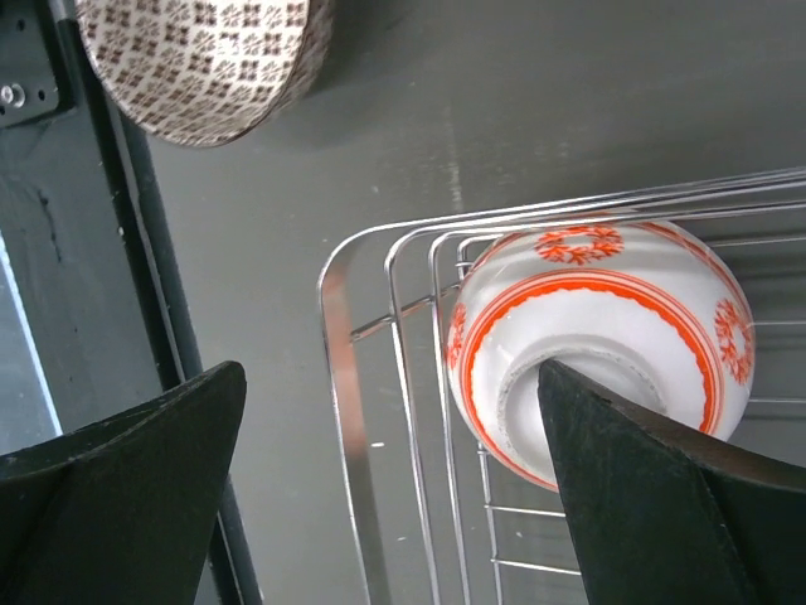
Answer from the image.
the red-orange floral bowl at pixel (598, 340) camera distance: 14 cm
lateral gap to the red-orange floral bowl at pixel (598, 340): right: 6 cm
